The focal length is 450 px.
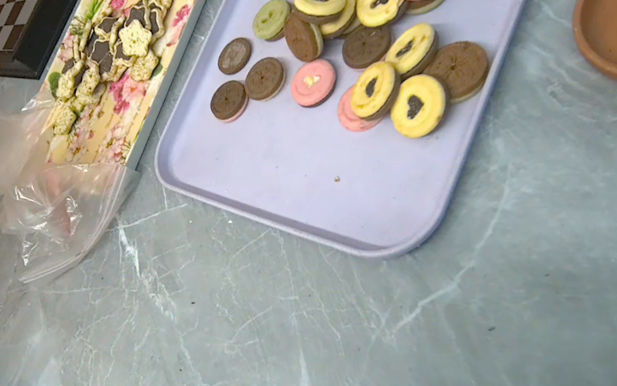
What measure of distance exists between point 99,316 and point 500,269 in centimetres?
27.7

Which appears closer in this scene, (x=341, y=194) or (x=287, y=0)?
(x=341, y=194)

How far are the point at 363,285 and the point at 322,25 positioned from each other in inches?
6.05

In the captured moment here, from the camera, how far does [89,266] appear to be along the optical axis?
351 mm

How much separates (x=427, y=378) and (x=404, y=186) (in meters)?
0.093

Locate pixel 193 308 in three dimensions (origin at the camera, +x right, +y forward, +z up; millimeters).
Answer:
(-79, 288, -73)

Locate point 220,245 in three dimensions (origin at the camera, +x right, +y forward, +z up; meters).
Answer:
(-0.062, 0.298, -0.034)

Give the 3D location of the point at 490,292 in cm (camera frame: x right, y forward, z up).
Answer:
(8.0, 22.1, -4.3)

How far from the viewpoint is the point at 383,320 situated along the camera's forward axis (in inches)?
9.25

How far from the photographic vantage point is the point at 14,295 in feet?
1.263

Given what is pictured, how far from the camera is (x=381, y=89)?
0.854ft

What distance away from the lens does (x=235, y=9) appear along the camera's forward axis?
381 millimetres

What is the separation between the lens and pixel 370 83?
272 millimetres

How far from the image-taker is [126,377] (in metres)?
0.291

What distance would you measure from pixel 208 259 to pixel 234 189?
4.9 cm

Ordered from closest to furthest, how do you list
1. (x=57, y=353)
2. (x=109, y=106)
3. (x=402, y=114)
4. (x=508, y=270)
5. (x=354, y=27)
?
(x=508, y=270)
(x=402, y=114)
(x=354, y=27)
(x=57, y=353)
(x=109, y=106)

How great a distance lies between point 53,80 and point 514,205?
48.6 cm

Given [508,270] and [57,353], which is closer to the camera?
[508,270]

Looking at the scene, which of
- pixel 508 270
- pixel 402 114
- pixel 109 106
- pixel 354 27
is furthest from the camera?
pixel 109 106

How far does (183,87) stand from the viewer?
38.4 centimetres

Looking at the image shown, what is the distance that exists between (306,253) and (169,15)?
28.4cm

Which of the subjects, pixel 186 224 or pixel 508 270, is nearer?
pixel 508 270

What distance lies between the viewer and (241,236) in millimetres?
294
